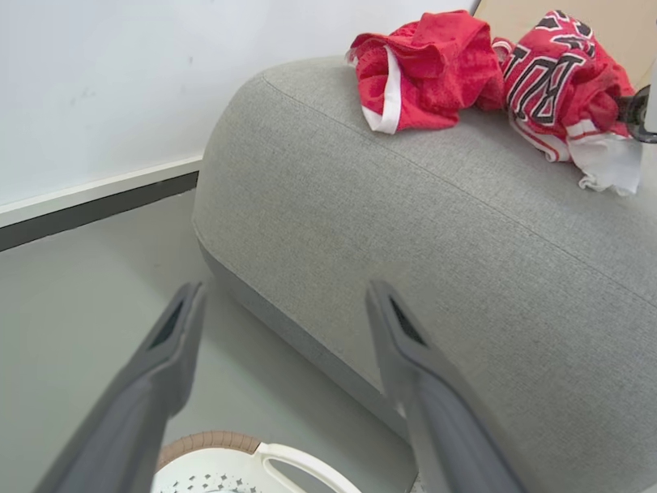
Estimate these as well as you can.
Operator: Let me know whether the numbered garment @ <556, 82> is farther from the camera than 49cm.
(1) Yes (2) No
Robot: 2
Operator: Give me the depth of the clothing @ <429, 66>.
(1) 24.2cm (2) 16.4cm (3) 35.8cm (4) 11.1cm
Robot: 3
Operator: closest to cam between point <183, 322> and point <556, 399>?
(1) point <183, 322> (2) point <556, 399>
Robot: 1
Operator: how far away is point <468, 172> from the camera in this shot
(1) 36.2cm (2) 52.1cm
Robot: 1
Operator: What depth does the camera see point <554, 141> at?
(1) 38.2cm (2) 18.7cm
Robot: 1
